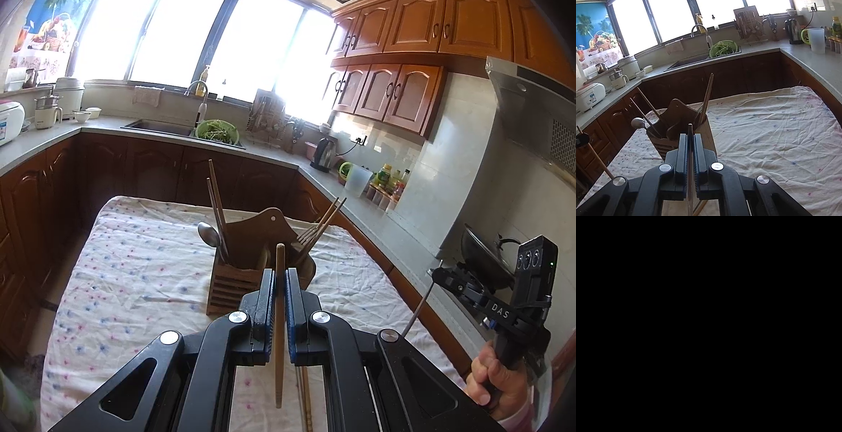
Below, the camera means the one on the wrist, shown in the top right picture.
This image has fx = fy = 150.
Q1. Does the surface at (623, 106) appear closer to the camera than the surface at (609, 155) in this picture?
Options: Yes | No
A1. No

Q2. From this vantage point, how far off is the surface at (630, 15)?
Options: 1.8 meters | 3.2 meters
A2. 1.8 meters

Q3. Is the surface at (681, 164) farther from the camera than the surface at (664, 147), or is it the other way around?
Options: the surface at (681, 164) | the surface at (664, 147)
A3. the surface at (664, 147)

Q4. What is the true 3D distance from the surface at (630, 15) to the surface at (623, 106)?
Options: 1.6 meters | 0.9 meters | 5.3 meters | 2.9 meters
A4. 1.6 meters

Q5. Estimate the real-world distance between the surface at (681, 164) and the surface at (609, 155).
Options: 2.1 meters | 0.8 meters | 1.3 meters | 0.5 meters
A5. 1.3 meters

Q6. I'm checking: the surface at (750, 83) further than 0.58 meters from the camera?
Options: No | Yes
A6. Yes

